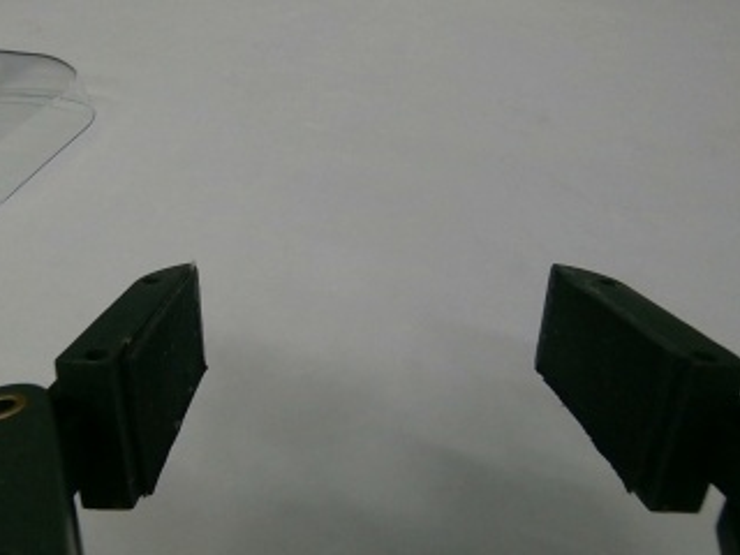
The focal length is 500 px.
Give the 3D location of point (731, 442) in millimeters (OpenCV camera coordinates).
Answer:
(49, 23, 72)

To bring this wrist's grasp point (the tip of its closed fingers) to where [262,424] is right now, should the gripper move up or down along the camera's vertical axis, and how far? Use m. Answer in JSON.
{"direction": "down", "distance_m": 0.036}

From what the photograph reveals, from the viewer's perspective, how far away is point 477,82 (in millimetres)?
278

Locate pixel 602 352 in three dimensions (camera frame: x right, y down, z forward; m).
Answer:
(0.039, 0.013, 0.087)

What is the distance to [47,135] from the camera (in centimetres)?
23.1

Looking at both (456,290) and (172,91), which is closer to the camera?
(456,290)

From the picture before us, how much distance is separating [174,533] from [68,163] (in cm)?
17.8

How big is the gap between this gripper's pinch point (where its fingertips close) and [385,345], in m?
0.05

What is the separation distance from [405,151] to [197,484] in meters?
0.17

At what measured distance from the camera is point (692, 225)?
20.7 cm

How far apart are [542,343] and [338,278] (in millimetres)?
91

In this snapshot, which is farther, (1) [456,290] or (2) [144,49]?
(2) [144,49]

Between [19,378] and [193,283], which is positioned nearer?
[193,283]

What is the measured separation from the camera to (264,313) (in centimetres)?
17.0

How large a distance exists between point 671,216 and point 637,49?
0.15 metres

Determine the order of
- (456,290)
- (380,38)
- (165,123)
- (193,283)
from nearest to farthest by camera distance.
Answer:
(193,283) < (456,290) < (165,123) < (380,38)

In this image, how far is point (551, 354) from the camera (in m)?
0.10

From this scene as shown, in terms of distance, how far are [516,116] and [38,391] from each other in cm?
24.6

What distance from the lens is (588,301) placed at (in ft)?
0.30

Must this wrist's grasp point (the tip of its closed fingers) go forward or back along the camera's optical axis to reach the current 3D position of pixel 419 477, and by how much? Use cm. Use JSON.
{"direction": "forward", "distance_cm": 2.4}

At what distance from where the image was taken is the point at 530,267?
18.9 cm

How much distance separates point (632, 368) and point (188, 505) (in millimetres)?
110

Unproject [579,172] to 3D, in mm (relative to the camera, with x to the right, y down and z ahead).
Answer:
(91, -46, 227)

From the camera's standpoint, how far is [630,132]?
24.9 centimetres

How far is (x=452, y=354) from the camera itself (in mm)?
163

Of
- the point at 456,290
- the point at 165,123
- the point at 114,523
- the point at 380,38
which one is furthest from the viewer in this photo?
the point at 380,38

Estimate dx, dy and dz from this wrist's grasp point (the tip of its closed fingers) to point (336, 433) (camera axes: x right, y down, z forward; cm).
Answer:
(-0.9, 3.8, 3.1)
